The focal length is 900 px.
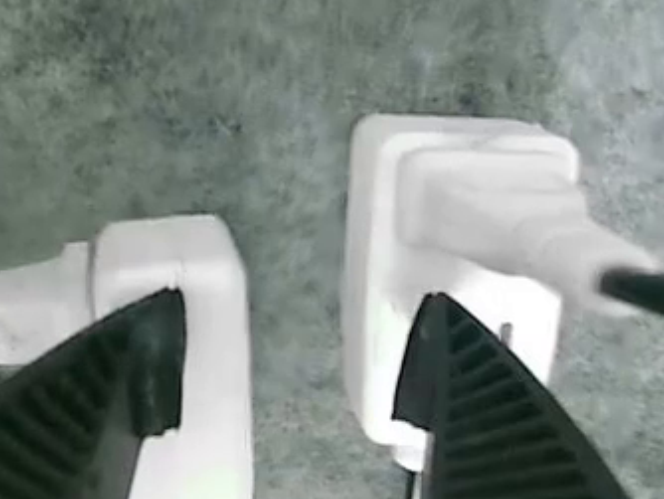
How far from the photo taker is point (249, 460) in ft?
0.473

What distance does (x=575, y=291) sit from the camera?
9.6 centimetres

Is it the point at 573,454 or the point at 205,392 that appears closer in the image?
the point at 573,454

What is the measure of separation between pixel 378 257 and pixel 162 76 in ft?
0.138

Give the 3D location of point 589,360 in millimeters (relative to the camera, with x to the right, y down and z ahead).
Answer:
(43, 19, 165)

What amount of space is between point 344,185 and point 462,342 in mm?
37

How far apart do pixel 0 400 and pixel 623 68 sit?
104 mm

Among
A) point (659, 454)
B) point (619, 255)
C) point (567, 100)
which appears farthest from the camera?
point (659, 454)

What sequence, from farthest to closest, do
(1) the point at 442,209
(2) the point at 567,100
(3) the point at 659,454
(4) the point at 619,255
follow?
(3) the point at 659,454 > (2) the point at 567,100 > (1) the point at 442,209 > (4) the point at 619,255

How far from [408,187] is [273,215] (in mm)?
25

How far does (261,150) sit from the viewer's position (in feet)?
0.458

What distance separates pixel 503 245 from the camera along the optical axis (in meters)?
0.109

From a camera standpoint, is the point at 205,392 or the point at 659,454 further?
the point at 659,454

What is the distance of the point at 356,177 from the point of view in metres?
0.138

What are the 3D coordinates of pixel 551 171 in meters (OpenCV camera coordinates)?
(0.029, -0.010, 0.125)

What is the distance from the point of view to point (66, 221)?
13.8cm

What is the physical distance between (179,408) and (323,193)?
0.140 feet

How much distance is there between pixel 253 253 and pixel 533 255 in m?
0.054

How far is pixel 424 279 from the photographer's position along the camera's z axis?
0.135 meters

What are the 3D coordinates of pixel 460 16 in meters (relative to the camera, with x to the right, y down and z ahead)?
(0.019, -0.035, 0.138)

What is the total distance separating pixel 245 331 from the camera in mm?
137

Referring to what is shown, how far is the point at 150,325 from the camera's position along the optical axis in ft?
0.380

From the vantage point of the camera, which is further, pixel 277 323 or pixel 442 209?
pixel 277 323
